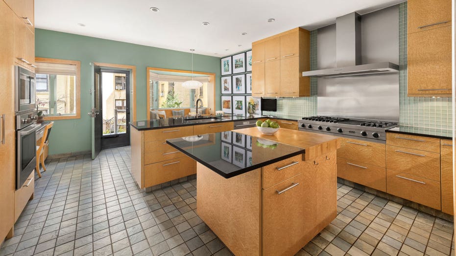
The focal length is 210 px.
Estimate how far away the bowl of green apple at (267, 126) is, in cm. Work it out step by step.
Edge pixels: (256, 126), (279, 126)
True span ~ 24.9 cm
Span in pixels = 279 - 256 = 23 px
Depth = focal length * true span / span in pixels = 210 * 24.9 / 23 = 227.3 cm
